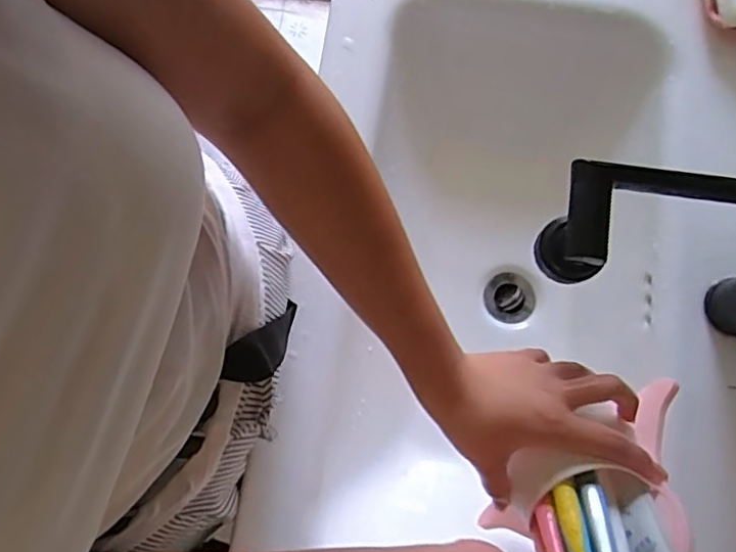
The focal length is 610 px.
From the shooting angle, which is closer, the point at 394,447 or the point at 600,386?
the point at 600,386

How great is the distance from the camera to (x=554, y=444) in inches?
16.67

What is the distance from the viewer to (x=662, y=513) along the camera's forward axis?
0.42 metres

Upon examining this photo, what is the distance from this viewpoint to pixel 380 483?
24.74 inches

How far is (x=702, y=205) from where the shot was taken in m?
0.58

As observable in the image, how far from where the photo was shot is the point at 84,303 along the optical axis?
0.625 ft

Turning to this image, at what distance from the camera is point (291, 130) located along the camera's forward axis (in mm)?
315

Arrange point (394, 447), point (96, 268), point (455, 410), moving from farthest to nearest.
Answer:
point (394, 447) > point (455, 410) > point (96, 268)

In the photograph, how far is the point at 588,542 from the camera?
395mm

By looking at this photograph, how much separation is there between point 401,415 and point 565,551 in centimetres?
27.3

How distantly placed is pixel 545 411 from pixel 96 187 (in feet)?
1.09

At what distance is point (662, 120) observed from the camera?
625 mm

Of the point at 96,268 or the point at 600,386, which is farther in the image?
the point at 600,386

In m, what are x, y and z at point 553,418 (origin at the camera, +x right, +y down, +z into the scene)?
(0.120, 0.092, 0.418)

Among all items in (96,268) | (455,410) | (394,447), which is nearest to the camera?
(96,268)

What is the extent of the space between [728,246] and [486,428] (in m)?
0.33

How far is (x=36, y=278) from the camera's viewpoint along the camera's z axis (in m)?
0.17

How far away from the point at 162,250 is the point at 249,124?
4.79 inches

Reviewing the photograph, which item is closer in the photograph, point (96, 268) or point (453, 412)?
point (96, 268)

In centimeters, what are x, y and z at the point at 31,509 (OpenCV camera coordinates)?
(-11.0, 7.5, 19.6)

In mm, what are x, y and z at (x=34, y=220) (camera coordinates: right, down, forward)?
(-96, -16, 168)

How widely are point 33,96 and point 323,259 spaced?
239 millimetres

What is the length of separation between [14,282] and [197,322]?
0.15 metres
